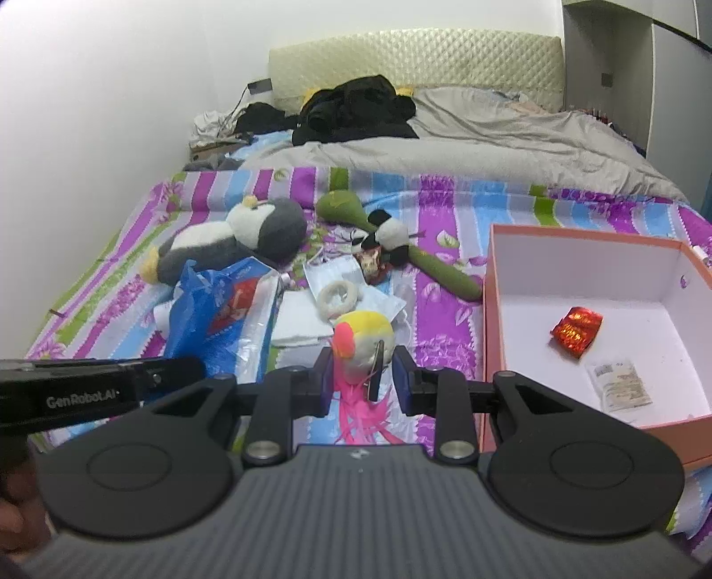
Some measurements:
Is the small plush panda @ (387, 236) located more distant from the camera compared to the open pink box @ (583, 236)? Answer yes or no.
yes

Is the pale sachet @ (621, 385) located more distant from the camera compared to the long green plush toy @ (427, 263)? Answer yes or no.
no

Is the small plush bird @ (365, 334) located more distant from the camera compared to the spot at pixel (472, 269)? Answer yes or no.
no

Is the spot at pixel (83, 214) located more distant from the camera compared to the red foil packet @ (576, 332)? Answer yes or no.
yes

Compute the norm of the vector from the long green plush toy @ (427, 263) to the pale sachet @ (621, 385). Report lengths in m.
0.348 meters

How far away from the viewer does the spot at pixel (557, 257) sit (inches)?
16.0 inches

